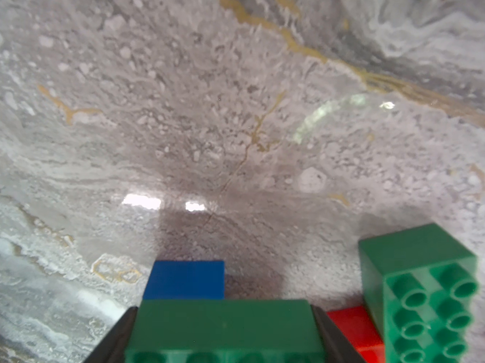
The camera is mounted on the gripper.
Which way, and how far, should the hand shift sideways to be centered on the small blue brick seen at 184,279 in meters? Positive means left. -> +0.016
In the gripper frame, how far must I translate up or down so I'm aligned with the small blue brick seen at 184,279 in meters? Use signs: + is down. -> -0.009
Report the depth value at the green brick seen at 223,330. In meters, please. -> 0.080
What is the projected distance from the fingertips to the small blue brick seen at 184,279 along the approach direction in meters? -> 0.011
